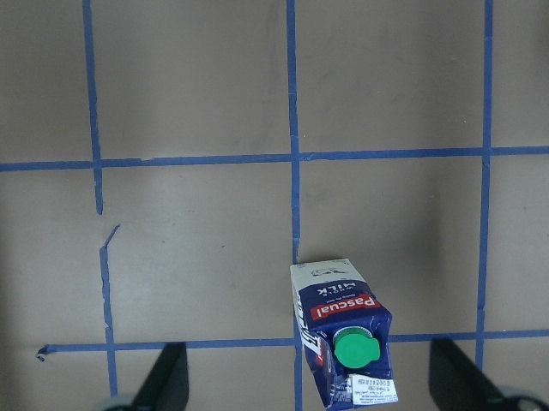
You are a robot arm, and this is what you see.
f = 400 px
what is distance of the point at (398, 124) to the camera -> Estimated at 48.7cm.
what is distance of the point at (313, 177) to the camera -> Estimated at 49.5cm.
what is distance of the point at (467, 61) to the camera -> Estimated at 47.9cm.
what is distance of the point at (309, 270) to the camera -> Estimated at 46.1cm.
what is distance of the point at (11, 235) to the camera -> Estimated at 50.2cm.
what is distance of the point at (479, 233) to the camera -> Estimated at 50.4cm.
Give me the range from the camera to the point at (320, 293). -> I'd estimate 37.7cm.
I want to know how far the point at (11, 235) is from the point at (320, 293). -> The distance is about 39.9cm.
